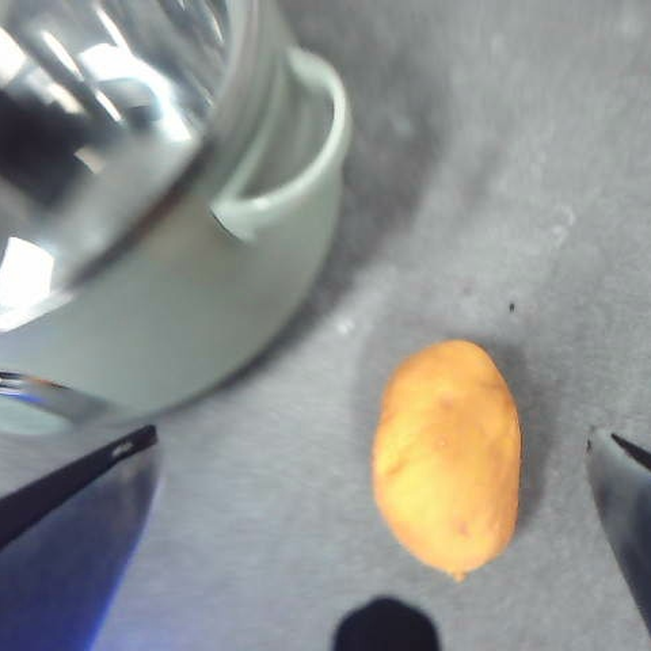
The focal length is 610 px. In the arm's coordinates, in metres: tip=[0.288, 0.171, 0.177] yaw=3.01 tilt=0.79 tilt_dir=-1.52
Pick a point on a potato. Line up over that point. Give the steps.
Potato: pixel (448, 455)
Going straight down, the gripper lands at: (423, 503)
Offset right in the picture ≈ 0.010 m
Offset up in the picture ≈ 0.017 m
Picture right, in the arm's axes = (cos(yaw), sin(yaw)) = (cos(3.01), sin(3.01)) = (-0.991, 0.131)
Picture up, in the arm's axes = (-sin(yaw), cos(yaw)) = (-0.131, -0.991)
Move = offset right · picture right + offset up · picture up = 0.010 · (-0.991, 0.131) + 0.017 · (-0.131, -0.991) = (-0.012, -0.016) m
New position = tip + move = (0.288, 0.171) + (-0.012, -0.016) = (0.276, 0.155) m
Length of the move = √((-0.012)² + (-0.016)²) = 0.02000 m
Lined up to begin with (within 0.02 m)? 0.02000 ≥ 0.02, so no
